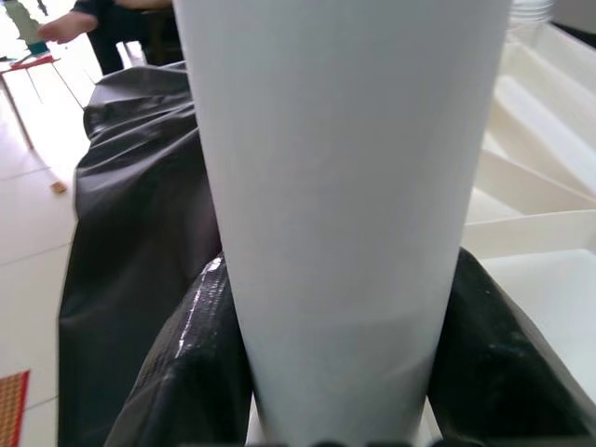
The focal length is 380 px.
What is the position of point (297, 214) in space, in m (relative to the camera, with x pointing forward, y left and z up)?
(0.051, 0.000, 0.001)

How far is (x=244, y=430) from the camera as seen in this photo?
0.07m

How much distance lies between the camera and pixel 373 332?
0.183 feet

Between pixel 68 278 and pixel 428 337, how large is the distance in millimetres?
249

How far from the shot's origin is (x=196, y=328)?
6.1cm

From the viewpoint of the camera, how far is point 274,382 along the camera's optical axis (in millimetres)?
63

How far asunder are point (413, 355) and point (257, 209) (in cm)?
3.4

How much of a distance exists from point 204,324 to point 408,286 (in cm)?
3.3

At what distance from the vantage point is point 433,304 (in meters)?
0.06

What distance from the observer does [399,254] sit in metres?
0.05

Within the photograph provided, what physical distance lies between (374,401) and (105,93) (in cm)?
43.7

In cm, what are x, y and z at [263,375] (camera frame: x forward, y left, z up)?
(6.5, 0.6, -2.7)

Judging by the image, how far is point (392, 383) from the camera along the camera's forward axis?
0.06 m

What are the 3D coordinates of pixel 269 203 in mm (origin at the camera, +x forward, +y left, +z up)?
(52, 4, 2)

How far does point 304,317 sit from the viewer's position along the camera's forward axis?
55mm

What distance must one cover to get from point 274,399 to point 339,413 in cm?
1.2

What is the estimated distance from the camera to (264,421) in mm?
72

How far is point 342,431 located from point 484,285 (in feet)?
0.12
